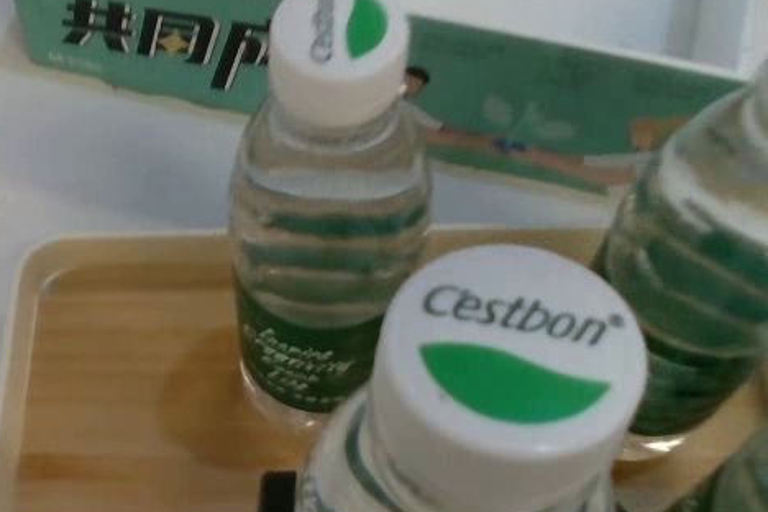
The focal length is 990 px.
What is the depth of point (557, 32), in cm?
47.6
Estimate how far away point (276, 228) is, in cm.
27.1
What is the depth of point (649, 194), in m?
0.268
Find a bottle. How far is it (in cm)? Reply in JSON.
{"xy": [329, 228], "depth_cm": 26.6}
